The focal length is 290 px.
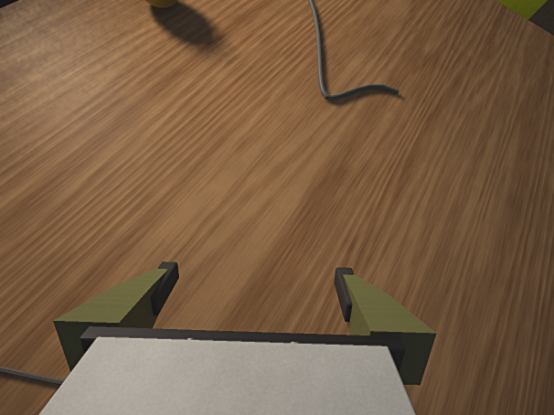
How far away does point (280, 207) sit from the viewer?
0.927 feet

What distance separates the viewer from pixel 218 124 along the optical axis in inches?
12.07

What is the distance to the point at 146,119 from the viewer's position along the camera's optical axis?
29.1 cm

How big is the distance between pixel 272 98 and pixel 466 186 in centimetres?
25.5

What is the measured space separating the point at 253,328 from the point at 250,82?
0.27m

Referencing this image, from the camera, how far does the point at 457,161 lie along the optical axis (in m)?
0.36

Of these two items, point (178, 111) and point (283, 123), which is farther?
point (283, 123)

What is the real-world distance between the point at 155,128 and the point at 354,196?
0.22 m

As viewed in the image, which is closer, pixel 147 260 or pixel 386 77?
pixel 147 260

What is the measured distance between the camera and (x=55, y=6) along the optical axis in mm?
325

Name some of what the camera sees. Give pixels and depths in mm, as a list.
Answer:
- hex key (24, 374): 191 mm

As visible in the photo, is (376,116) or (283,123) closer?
(283,123)

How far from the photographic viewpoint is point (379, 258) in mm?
282

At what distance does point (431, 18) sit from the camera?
0.48 m

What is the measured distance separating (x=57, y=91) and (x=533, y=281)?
0.53 metres

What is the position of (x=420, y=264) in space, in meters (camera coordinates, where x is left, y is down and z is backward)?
(-0.145, 0.058, -0.289)

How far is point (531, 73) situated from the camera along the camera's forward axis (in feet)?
1.56

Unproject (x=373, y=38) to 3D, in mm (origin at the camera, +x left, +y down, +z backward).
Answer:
(-142, -247, -423)
